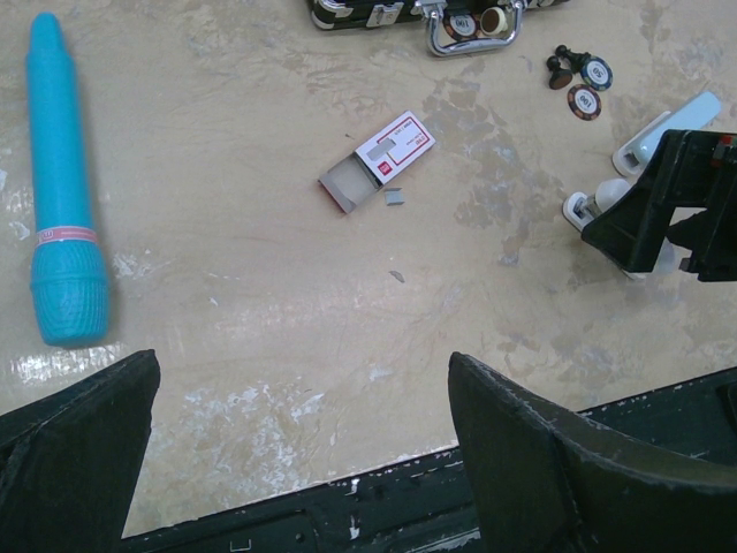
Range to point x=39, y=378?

It's 302 millimetres away.

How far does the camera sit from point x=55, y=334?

The camera is 277 millimetres from point x=55, y=334.

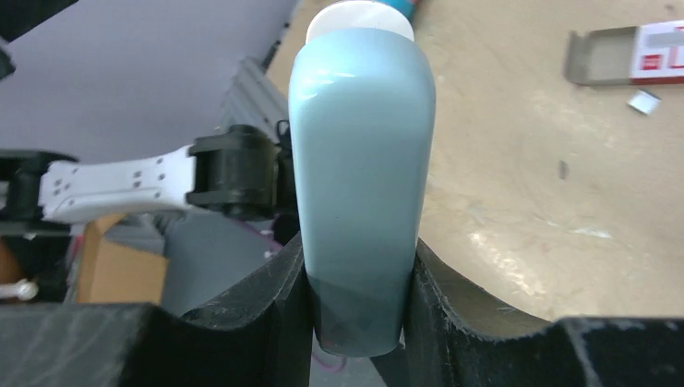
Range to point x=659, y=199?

It's 247 millimetres away.

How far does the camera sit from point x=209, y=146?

The camera is 385 millimetres from point x=209, y=146.

